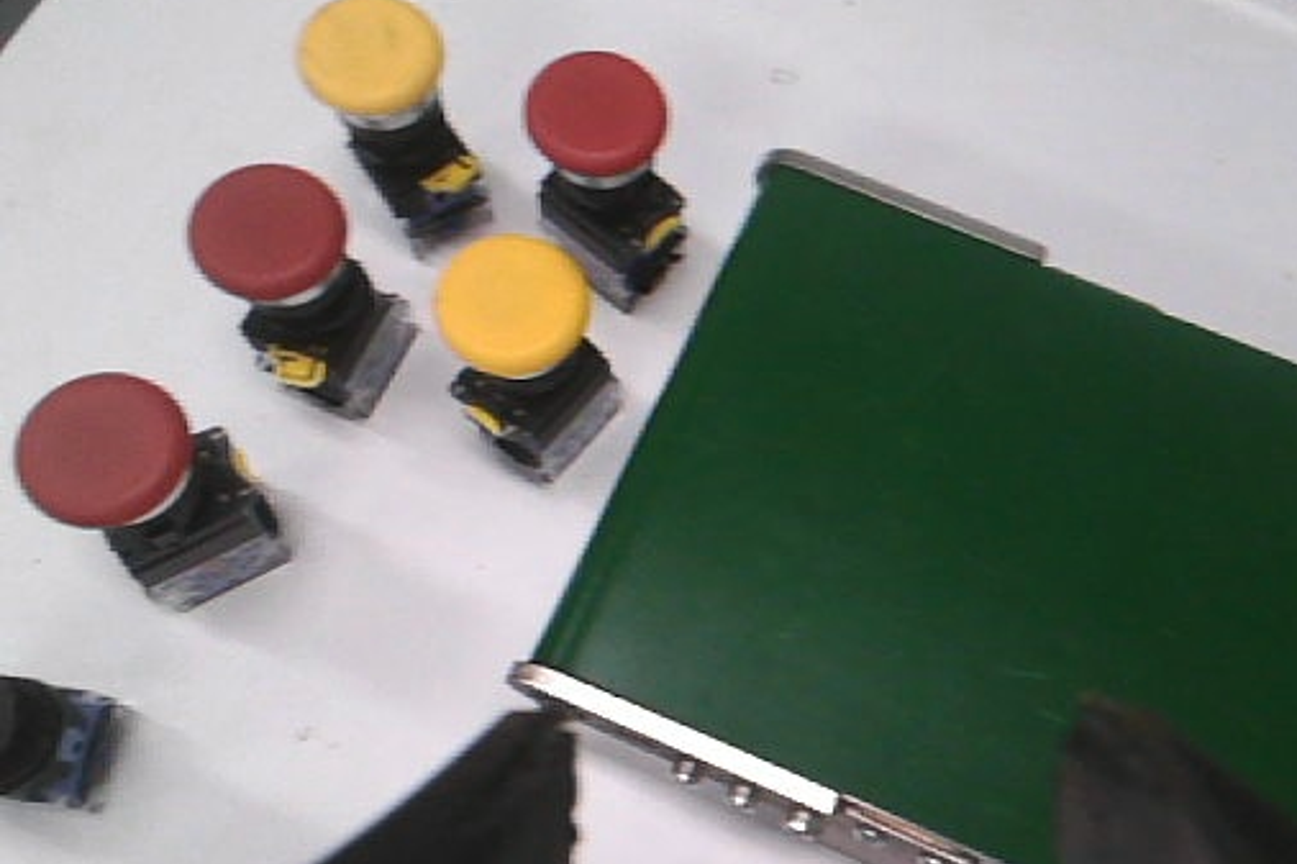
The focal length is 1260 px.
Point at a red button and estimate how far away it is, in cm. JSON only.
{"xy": [265, 229], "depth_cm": 31.4}
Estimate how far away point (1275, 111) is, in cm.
44.6
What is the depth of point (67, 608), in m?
0.353
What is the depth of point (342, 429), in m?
0.378
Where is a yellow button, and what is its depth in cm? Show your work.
Pixel: (516, 298)
Edges: (460, 251), (565, 357)
Apparent size = √((565 − 460)² + (357 − 251)²) = 149 px
Real size ≈ 3.8 cm
Depth = focal length × real size / apparent size = 1260 × 3.8 / 149 = 32.1 cm
